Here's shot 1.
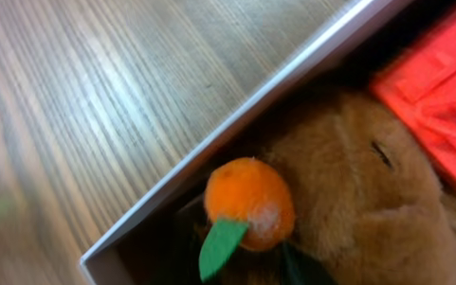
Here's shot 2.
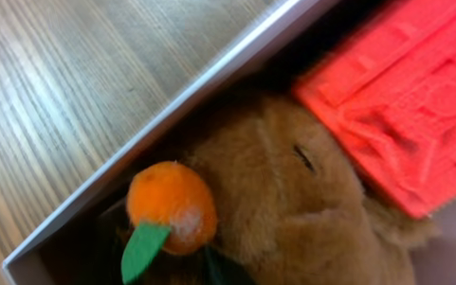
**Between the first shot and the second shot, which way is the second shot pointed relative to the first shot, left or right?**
right

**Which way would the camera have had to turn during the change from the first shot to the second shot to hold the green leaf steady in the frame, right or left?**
left

